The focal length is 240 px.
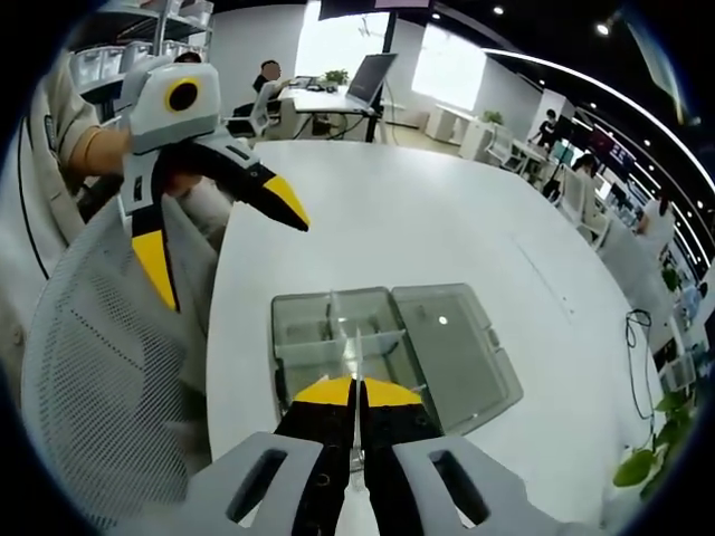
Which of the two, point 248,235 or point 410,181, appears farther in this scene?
point 410,181

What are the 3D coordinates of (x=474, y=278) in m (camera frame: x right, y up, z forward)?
(0.183, -0.008, 0.340)

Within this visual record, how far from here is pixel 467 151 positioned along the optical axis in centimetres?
312.4

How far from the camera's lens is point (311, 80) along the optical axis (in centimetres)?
229.3

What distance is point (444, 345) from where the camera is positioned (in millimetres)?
224

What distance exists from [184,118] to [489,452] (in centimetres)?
41.0

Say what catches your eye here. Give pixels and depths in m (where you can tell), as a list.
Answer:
- box (447, 347): 0.223 m
- divider (355, 355)

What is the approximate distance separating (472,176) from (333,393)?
799 mm

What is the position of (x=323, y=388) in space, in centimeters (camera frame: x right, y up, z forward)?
(-1.5, -4.9, 9.2)

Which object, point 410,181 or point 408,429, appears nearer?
point 408,429

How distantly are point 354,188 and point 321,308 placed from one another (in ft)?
1.037

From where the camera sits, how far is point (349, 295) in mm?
230

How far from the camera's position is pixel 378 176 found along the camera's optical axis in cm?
52.4

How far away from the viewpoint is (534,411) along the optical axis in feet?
0.649

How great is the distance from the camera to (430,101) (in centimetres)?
370.3

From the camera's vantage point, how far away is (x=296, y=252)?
0.318 m

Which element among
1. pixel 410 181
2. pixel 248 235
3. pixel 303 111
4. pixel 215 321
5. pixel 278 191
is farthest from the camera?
pixel 303 111

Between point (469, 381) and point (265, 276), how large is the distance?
0.868 feet
